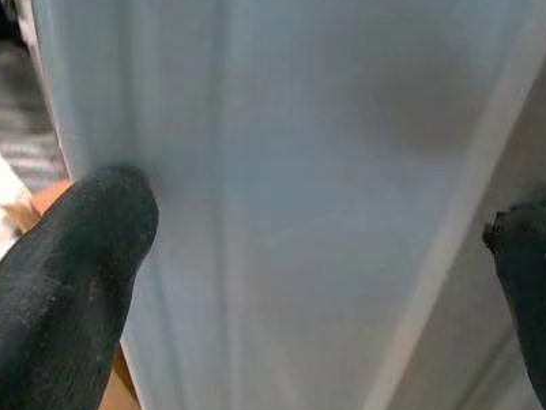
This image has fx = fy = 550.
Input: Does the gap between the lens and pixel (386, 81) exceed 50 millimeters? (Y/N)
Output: Y
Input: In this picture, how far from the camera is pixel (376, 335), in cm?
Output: I'd say 14.3 centimeters.
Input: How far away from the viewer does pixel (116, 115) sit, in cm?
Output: Its depth is about 9.3 centimeters.
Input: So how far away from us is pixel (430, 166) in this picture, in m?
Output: The camera is 0.097 meters from pixel (430, 166).
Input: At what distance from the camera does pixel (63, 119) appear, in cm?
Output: Looks like 9.4 centimeters.
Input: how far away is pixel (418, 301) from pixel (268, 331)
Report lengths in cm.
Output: That's roughly 4.1 centimeters.
